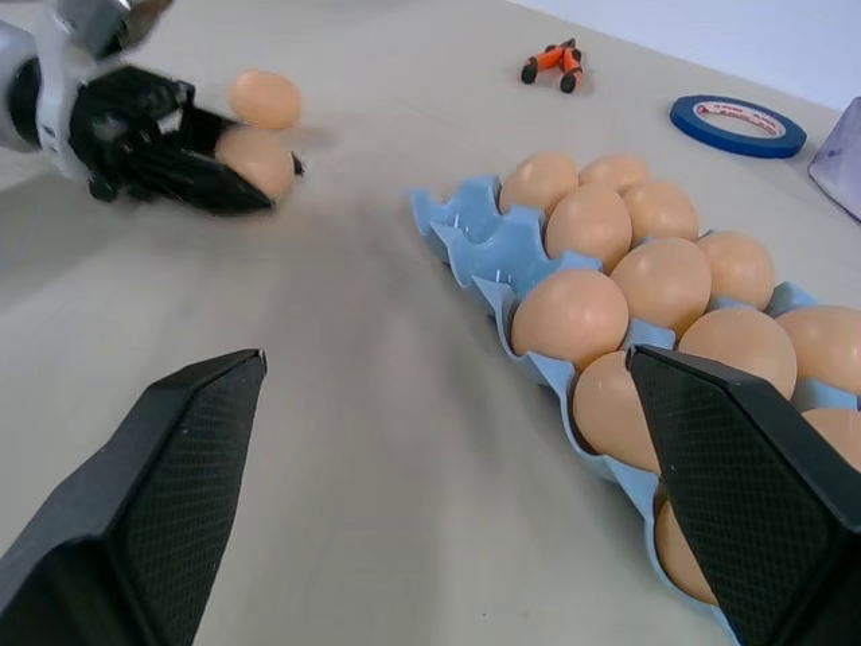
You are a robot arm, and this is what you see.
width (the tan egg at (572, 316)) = 4.2 cm
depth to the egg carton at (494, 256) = 26.7 cm
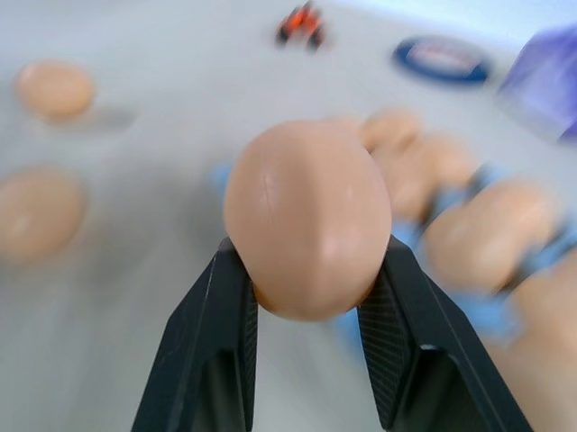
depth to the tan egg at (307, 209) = 6.6 cm
